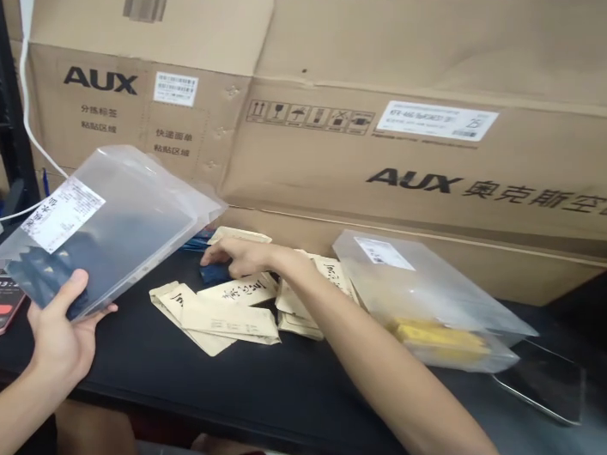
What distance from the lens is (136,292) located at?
1.134ft

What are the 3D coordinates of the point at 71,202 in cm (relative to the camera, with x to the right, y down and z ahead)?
(-22.7, -3.7, 21.4)

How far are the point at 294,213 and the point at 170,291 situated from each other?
0.31 m

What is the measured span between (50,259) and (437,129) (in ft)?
1.87

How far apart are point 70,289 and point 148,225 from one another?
0.373 feet

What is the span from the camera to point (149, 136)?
0.41 m

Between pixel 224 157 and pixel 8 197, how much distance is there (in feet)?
1.57

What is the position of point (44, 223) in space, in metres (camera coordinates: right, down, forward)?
(-0.263, -0.006, 0.210)

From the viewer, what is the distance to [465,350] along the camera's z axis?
45.3 centimetres

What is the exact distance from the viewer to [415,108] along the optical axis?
0.49 metres

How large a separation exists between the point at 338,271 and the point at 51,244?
45.8 centimetres

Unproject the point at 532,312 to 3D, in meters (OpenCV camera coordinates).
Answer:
(0.453, 0.245, 0.824)

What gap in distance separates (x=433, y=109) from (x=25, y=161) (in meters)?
0.70

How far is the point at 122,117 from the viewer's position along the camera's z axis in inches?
15.21

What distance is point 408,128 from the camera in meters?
0.49

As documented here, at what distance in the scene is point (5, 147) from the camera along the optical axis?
1.131 feet

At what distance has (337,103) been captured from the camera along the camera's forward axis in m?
0.46

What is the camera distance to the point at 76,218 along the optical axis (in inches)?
8.49

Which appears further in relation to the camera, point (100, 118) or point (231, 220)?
point (231, 220)
